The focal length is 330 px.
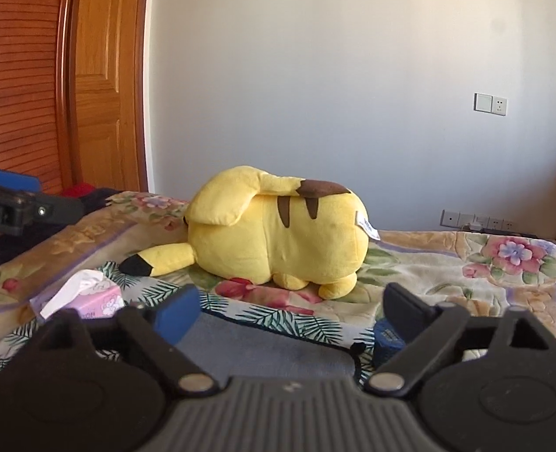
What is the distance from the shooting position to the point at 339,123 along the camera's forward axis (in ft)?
4.80

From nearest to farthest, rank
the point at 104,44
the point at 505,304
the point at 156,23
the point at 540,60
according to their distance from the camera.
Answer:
the point at 505,304
the point at 540,60
the point at 104,44
the point at 156,23

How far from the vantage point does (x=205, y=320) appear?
1.633ft

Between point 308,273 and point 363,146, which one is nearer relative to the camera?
point 308,273

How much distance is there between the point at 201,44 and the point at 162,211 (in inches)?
43.34

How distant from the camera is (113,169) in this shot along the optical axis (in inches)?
64.09

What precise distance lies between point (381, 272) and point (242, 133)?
1.20 meters

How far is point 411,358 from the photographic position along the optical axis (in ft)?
0.21

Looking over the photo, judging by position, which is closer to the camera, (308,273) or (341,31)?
(308,273)

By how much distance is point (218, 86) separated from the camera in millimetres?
1593

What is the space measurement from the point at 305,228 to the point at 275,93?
112.7cm

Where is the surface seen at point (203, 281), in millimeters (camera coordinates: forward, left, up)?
(626, 149, -110)

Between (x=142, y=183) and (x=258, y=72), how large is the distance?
974mm

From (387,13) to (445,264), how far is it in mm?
1173

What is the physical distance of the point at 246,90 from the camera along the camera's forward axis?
155.3cm

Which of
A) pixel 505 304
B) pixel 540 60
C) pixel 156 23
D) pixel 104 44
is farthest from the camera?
pixel 156 23

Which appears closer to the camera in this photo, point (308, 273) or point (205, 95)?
point (308, 273)

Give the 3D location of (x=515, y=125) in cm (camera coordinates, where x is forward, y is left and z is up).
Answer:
(115.4, -110.1, 45.8)

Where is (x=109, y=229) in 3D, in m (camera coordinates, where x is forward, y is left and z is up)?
(0.782, 0.448, -0.012)

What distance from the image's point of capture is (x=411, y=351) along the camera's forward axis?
67mm

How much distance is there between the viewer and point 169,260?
627 mm

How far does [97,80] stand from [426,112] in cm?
163.5

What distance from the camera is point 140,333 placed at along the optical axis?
0.248ft
